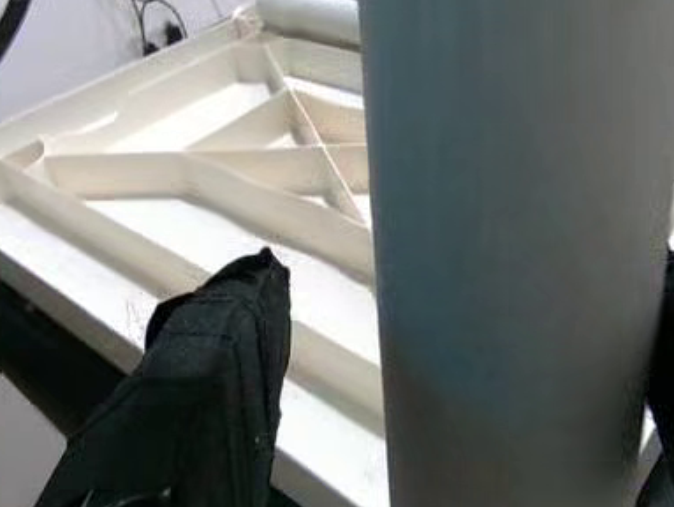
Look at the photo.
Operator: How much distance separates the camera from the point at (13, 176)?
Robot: About 45.9 centimeters.
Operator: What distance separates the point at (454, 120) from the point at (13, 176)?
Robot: About 44.6 centimeters.
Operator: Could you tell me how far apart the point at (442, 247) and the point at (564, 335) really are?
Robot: About 1.6 centimeters.
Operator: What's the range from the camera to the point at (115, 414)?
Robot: About 7.1 centimeters.
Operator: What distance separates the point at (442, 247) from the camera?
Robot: About 7.5 centimeters.
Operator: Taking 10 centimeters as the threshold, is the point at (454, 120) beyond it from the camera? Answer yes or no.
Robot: No.
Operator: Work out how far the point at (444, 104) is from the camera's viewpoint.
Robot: About 6.8 centimeters.
